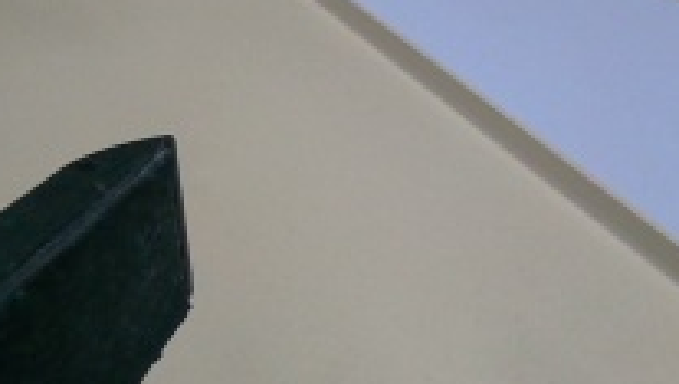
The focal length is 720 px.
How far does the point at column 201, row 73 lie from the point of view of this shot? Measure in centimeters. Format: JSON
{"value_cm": 34.5}
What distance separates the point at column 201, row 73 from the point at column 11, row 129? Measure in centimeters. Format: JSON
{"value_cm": 8.1}
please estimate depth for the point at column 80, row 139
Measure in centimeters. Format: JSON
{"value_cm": 30.4}
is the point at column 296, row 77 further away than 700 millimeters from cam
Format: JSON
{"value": false}
